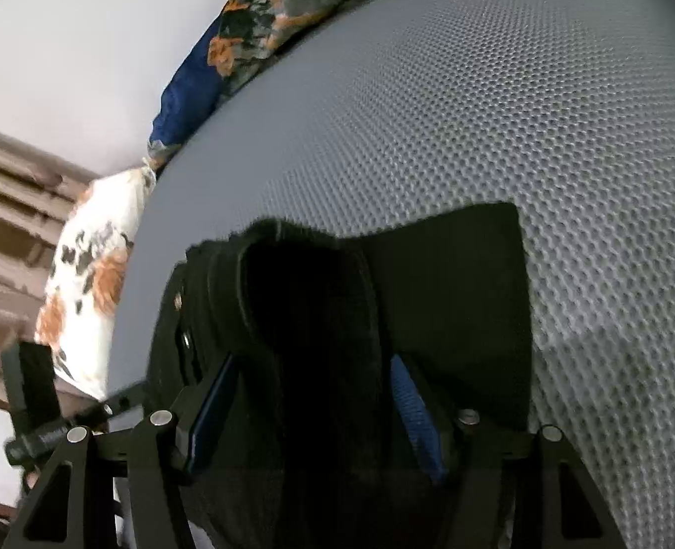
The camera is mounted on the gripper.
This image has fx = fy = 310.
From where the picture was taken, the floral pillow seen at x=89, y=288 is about 22.6 inches away.
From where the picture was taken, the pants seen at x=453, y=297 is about 4.6 inches away.
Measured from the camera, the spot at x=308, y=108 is 9.9 inches away.
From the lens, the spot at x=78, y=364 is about 21.1 inches away.
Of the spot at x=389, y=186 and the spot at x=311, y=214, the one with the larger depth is the spot at x=311, y=214.
